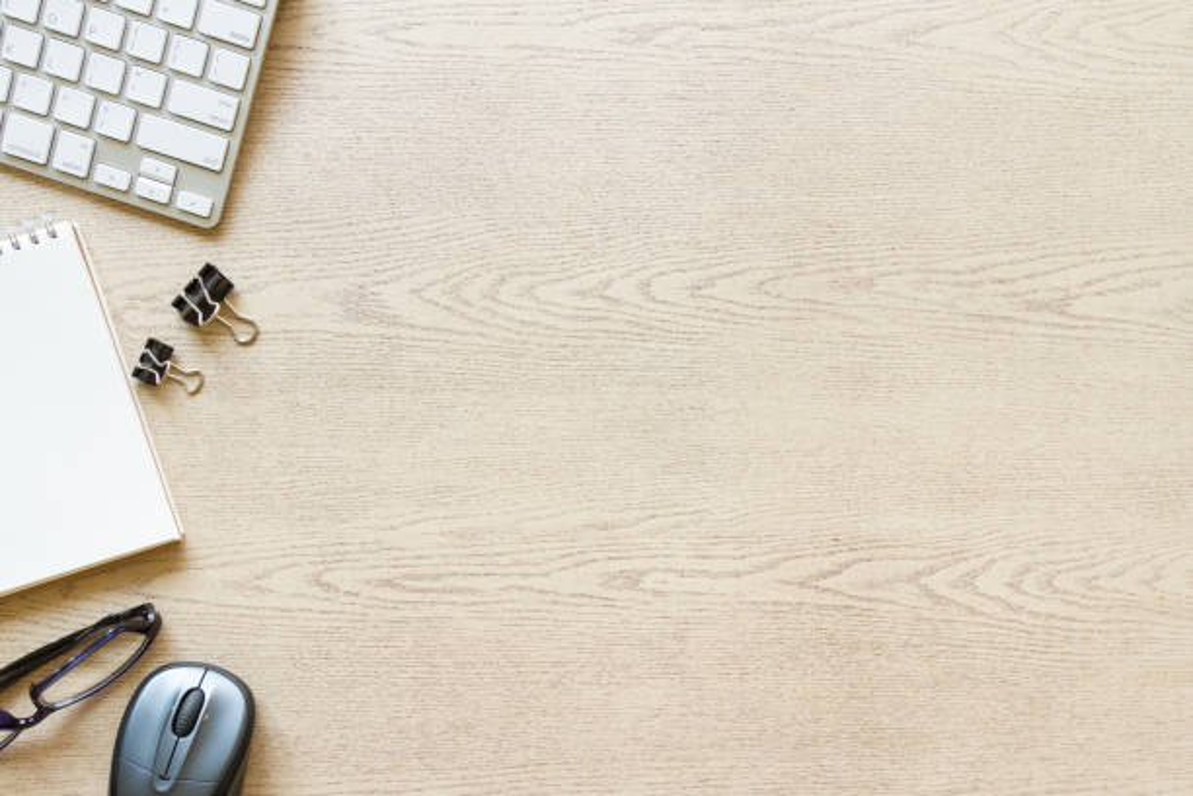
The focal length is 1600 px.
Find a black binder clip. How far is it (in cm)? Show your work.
Location: (213, 305)
Edges: (188, 283), (256, 338)
Size in pixels = √((256 - 188)² + (338 - 283)²) = 87 px
True size ≈ 3.8 cm
Distance = focal length · true size / size in pixels = 1600 · 3.8 / 87 = 69.9 cm
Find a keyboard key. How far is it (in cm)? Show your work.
Location: (182, 141)
Edges: (139, 127), (225, 155)
Size in pixels = √((225 - 139)² + (155 - 127)²) = 90 px
True size ≈ 3.9 cm
Distance = focal length · true size / size in pixels = 1600 · 3.9 / 90 = 69.3 cm
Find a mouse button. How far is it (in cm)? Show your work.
Location: (154, 716)
Edges: (131, 761), (180, 668)
Size in pixels = √((180 - 131)² + (761 - 668)²) = 105 px
True size ≈ 4.6 cm
Distance = focal length · true size / size in pixels = 1600 · 4.6 / 105 = 70.1 cm
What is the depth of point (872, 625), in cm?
72.3
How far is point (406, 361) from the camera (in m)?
0.714
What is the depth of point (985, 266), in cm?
72.8
